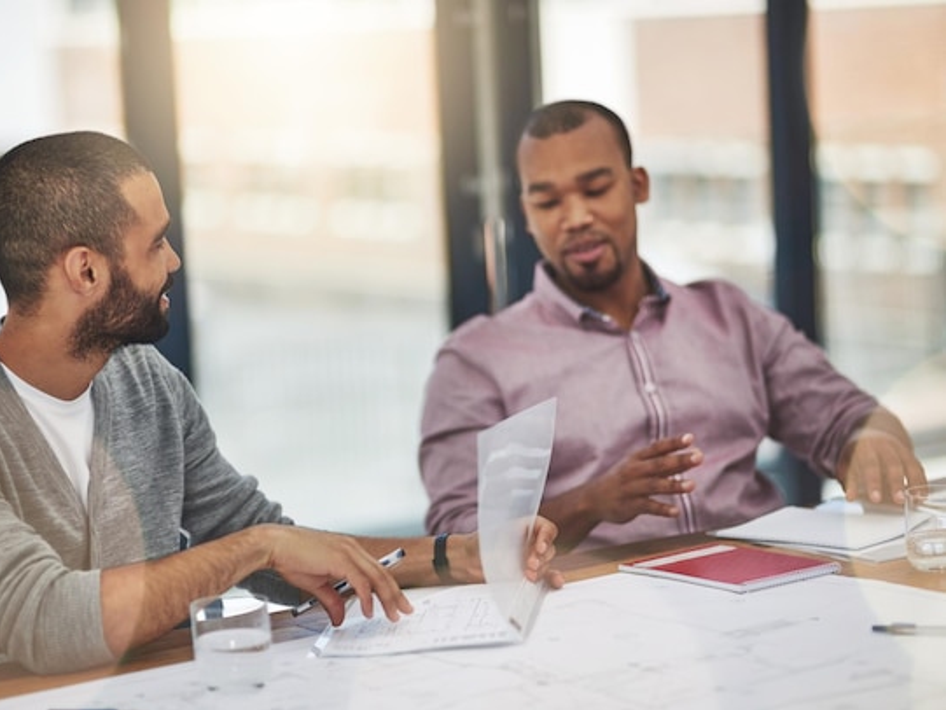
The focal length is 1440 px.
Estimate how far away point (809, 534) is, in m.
1.993
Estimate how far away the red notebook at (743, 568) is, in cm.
181.2
